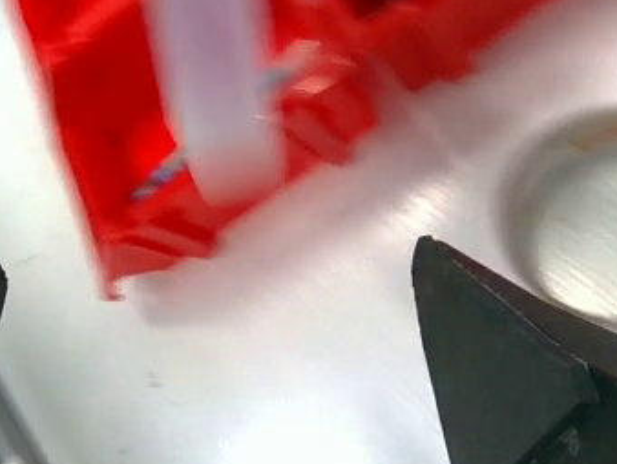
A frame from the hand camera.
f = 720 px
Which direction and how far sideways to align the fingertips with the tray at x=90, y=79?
Left: 7.6cm

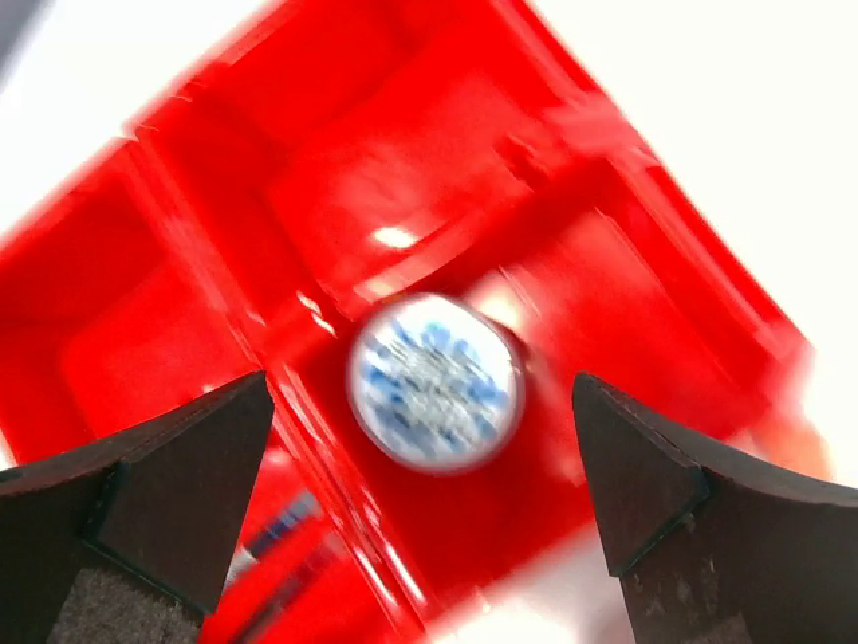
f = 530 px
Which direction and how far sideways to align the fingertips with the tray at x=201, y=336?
Left: 12.7cm

